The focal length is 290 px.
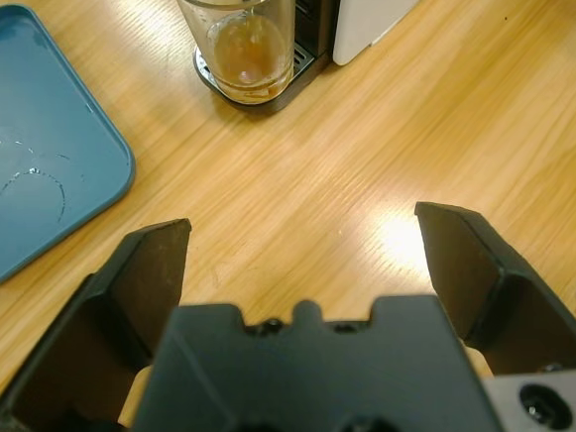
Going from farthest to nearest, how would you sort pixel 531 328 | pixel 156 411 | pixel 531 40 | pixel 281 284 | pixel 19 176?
1. pixel 531 40
2. pixel 19 176
3. pixel 281 284
4. pixel 531 328
5. pixel 156 411

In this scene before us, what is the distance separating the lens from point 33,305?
22.7 centimetres

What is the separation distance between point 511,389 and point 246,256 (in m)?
0.203

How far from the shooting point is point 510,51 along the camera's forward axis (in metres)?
0.280

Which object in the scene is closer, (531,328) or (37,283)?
(531,328)

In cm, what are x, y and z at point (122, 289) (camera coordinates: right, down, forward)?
(-4.3, 1.9, 7.7)

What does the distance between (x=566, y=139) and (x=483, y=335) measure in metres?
0.281

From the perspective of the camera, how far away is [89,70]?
11.05 inches

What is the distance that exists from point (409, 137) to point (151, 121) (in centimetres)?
22.4

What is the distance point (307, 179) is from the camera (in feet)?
0.821

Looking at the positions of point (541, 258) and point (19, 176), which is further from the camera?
point (19, 176)

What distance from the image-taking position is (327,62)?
0.269 metres

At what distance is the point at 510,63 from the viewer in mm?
276

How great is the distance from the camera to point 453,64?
0.276 m

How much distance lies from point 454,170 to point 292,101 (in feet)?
0.499

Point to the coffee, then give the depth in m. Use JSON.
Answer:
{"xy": [246, 54], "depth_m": 0.195}

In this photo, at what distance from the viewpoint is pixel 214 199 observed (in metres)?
0.247

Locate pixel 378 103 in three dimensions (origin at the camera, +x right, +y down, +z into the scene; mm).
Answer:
(80, -99, 267)
